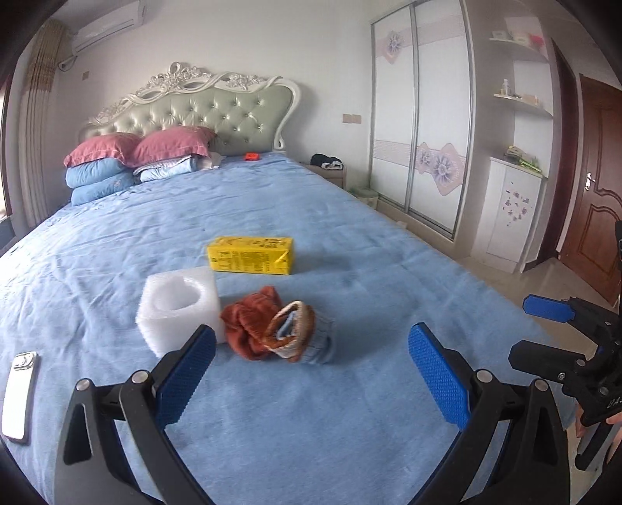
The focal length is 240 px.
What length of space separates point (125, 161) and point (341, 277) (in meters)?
1.645

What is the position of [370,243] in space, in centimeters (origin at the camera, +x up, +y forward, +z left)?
(3.0, 42.8, -10.5)

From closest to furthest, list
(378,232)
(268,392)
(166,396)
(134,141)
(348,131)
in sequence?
(166,396) < (268,392) < (378,232) < (134,141) < (348,131)

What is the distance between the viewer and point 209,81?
55.82 inches

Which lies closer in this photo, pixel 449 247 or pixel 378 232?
pixel 378 232

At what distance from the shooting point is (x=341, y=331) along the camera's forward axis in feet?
0.780

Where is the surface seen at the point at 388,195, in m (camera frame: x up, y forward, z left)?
(0.596, 2.090, -0.701)

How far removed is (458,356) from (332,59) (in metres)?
2.464

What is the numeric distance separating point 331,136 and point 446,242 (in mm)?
1402

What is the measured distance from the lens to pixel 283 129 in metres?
1.881

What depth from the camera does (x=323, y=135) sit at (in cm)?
201.5

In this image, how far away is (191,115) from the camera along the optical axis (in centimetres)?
149.6

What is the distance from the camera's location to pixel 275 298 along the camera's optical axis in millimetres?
245

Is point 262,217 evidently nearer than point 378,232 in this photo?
No

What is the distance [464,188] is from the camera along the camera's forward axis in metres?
1.239

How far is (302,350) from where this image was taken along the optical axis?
0.176 m

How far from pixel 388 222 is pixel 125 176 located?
163.6cm

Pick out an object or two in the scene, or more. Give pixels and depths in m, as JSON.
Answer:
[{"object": "blue bed sheet", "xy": [350, 241], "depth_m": 0.434}]
